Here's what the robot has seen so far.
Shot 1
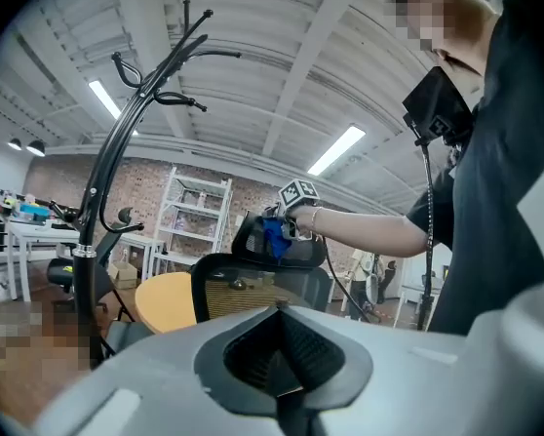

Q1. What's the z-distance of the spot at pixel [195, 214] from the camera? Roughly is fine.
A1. 278 cm.

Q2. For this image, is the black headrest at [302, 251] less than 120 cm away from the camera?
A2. Yes.

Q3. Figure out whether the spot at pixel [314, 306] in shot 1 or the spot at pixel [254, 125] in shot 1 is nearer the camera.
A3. The spot at pixel [314, 306] in shot 1.

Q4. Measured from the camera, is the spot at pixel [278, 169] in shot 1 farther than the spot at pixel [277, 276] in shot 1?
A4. Yes.

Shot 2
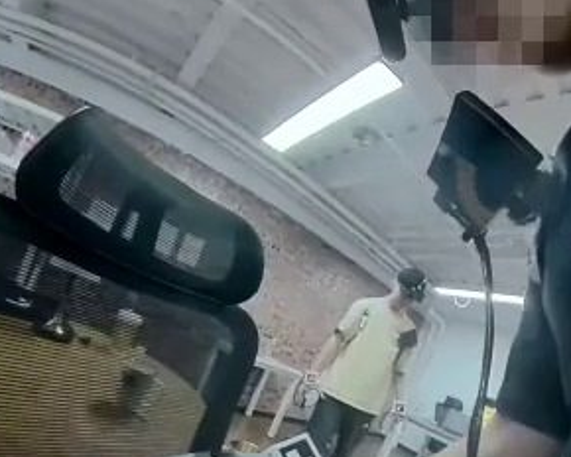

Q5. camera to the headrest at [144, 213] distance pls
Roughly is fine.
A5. 34 cm.

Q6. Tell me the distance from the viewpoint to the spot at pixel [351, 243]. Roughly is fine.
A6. 419 cm.

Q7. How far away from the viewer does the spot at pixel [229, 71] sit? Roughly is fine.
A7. 266 cm.

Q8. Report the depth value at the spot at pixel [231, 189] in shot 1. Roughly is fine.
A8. 301 cm.

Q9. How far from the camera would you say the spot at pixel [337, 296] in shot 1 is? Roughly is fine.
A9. 324 cm.

